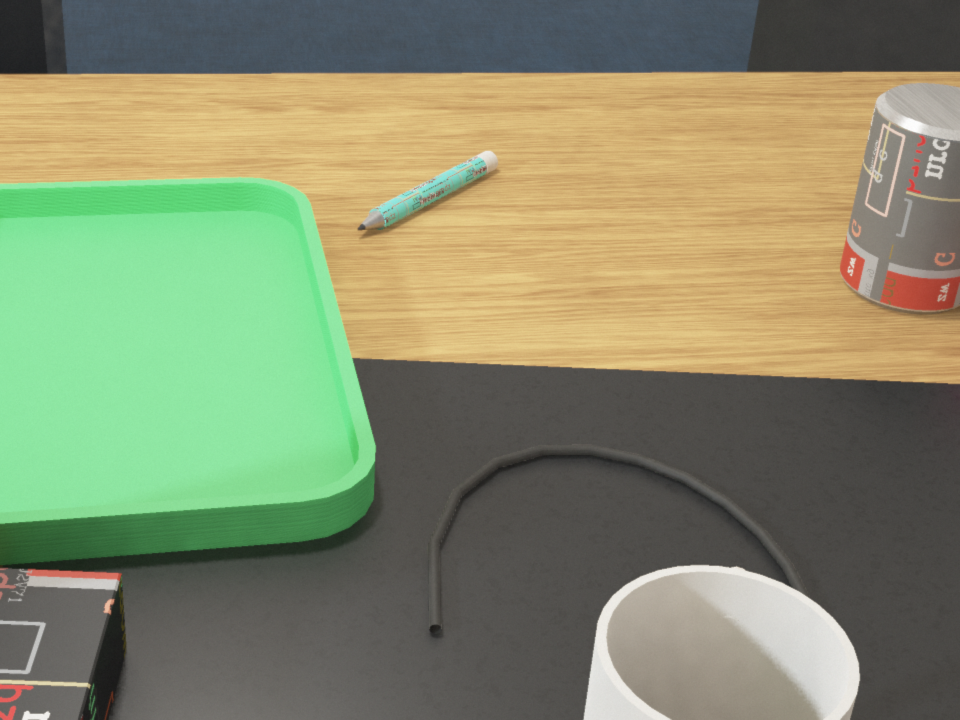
more distant: the marker at (429, 191) or the point at (143, 325):
marker at (429, 191)
more distant: the point at (83, 691) or the can at (908, 204):
can at (908, 204)
more distant: the point at (65, 598) or the point at (227, 132):
point at (227, 132)
more distant: the point at (565, 83) or the point at (954, 642):
point at (565, 83)
